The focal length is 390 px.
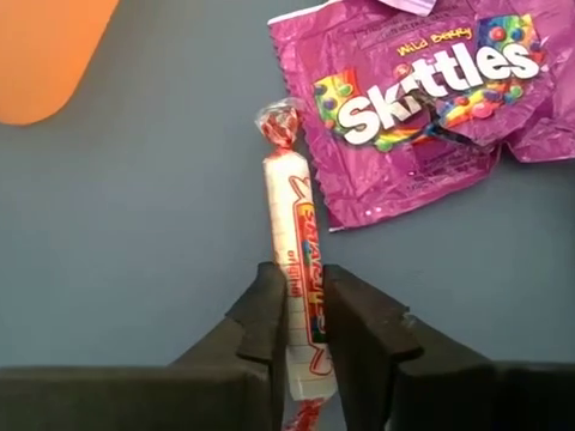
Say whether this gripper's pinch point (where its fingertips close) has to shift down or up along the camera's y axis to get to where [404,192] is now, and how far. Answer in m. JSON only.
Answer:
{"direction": "up", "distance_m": 0.027}

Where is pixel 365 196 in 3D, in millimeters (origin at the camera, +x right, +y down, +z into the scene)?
(22, -5, 111)

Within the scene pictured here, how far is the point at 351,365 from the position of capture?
0.250 ft

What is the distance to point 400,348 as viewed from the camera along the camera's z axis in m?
0.06

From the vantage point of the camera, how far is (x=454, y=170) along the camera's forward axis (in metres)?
0.11

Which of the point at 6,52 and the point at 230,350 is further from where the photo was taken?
the point at 6,52

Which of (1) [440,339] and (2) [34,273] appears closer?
(1) [440,339]

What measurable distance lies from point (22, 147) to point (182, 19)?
6.8 centimetres

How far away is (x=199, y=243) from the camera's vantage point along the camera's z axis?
114 millimetres

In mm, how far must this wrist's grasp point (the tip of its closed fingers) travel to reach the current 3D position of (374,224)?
28

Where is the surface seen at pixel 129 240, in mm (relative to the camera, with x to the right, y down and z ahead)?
(-48, 7, 115)

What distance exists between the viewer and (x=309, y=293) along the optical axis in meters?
0.10

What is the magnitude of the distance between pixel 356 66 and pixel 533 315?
0.280 feet

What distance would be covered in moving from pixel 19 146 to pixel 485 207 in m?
0.15

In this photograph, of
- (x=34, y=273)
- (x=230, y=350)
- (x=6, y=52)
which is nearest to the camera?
(x=230, y=350)

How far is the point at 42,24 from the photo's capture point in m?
0.10

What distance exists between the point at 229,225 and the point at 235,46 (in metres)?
0.06

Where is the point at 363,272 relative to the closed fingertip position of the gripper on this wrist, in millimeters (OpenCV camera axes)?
(18, -4, 1)

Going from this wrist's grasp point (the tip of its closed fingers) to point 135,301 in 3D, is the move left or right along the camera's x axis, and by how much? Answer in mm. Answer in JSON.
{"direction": "left", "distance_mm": 48}

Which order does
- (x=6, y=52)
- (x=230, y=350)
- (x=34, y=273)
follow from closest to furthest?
(x=230, y=350) → (x=6, y=52) → (x=34, y=273)

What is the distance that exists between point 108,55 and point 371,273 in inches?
4.35

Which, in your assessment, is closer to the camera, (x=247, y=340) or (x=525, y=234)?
(x=247, y=340)

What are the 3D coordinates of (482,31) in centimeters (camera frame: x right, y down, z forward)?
(5.6, -5.3, 11.4)

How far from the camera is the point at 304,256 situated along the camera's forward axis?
4.10 inches

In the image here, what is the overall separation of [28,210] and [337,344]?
103mm

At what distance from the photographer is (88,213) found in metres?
0.12

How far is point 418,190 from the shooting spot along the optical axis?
0.11 m
